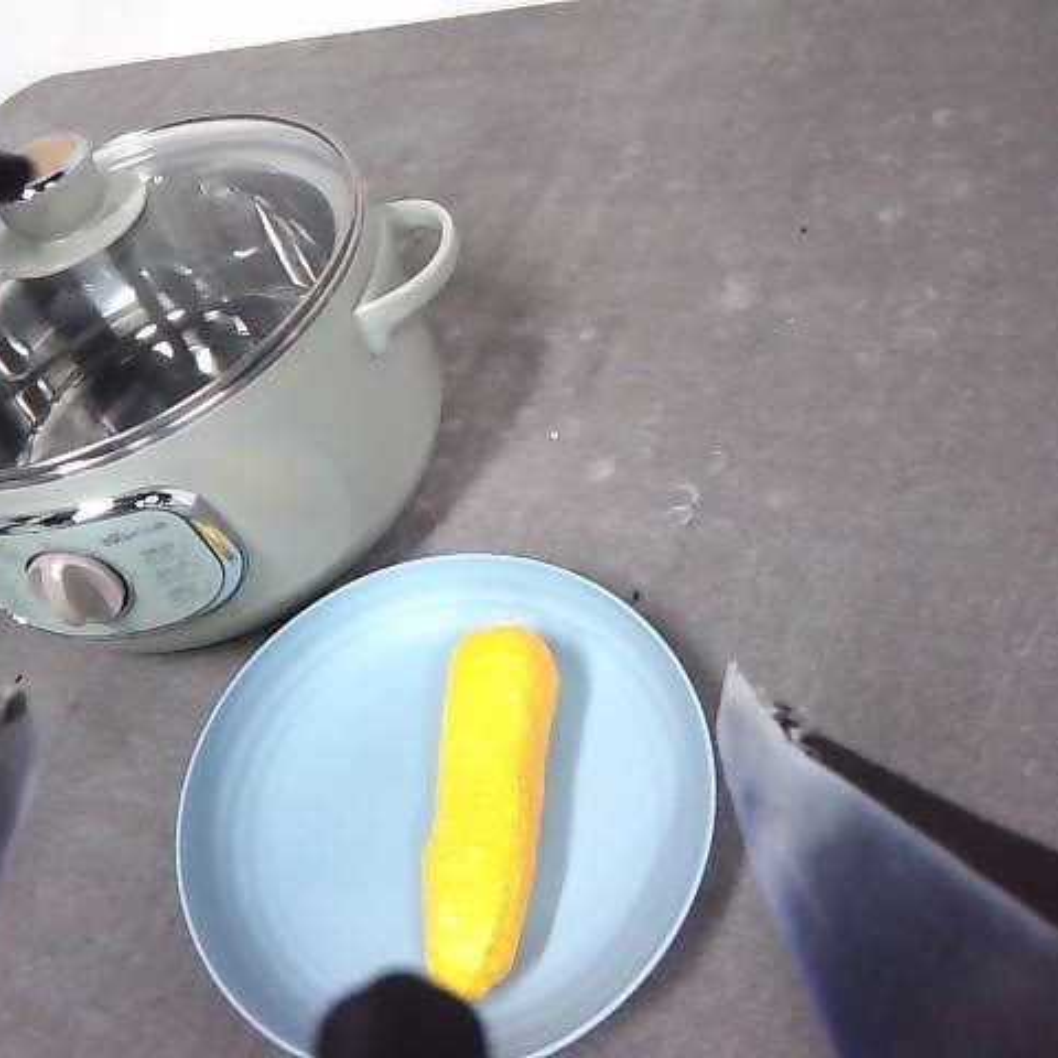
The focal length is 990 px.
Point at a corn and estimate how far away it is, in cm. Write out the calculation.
Position in the image: (503, 684)
Edges: (462, 994), (509, 627)
Apparent size = sqrt((509 - 462)^2 + (994 - 627)^2) = 370 px
Physical size: about 12.7 cm
Depth = focal length * physical size / apparent size = 990 * 12.7 / 370 = 34.0 cm
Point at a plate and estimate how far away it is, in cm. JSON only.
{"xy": [311, 772], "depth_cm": 40.2}
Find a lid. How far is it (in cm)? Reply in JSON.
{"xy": [100, 307], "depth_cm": 52.2}
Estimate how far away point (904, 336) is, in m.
0.46
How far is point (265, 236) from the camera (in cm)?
49.7
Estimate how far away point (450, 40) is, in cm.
79.9
